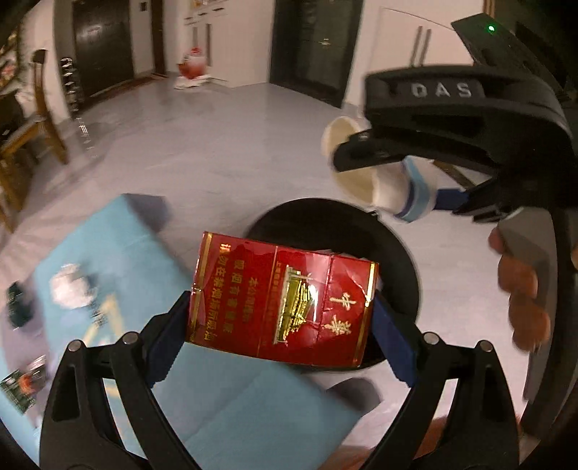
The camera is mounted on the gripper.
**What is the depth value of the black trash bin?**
About 0.273 metres.

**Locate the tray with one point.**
No tray in view, so I can't say.

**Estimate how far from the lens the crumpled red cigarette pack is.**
Around 0.101 metres.

